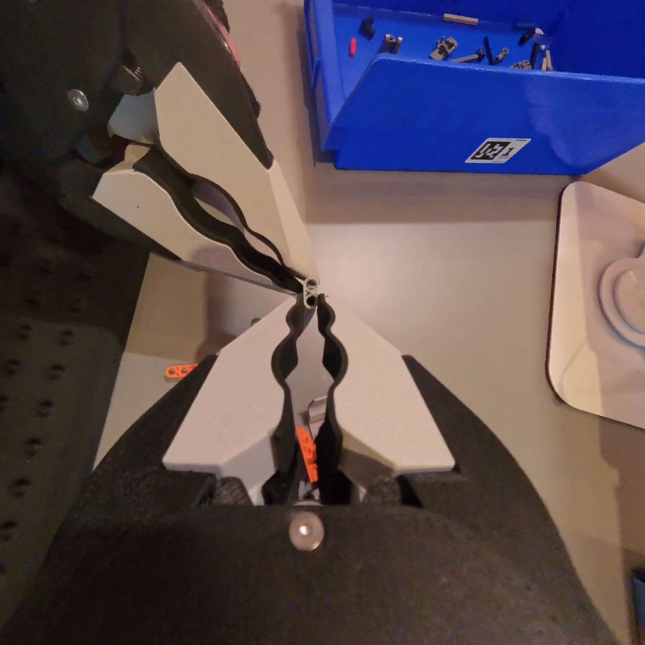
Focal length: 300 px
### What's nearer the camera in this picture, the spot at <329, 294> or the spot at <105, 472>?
the spot at <105, 472>

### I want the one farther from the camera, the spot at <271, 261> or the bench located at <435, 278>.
the bench located at <435, 278>

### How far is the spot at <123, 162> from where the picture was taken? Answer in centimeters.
approx. 12.0 cm

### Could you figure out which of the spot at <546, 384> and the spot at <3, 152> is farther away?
the spot at <546, 384>

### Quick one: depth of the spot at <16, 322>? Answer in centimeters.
approx. 17.4 cm

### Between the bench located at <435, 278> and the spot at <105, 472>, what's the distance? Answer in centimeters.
approx. 25.7 cm

